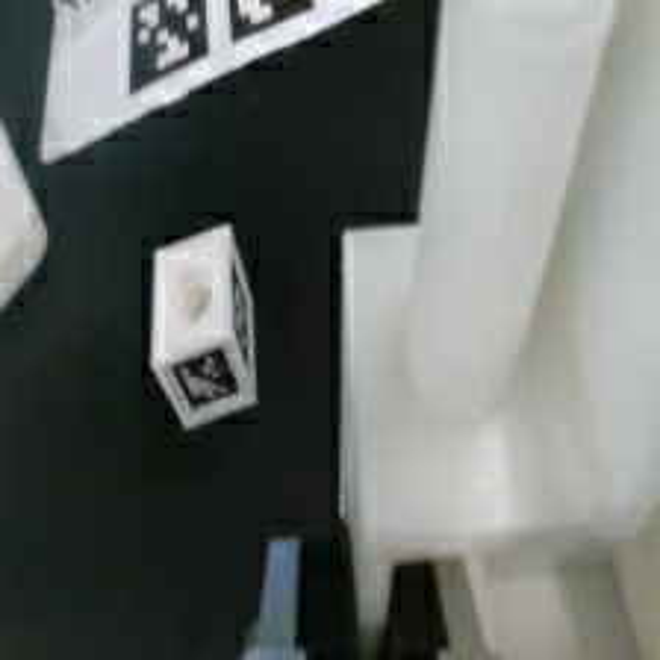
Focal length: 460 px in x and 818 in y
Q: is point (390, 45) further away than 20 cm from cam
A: Yes
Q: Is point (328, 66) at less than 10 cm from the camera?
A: No
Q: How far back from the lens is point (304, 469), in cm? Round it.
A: 18 cm
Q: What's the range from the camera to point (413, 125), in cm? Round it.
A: 22 cm
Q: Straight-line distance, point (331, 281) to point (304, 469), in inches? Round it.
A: 2 in
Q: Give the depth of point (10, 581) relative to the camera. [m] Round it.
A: 0.19 m
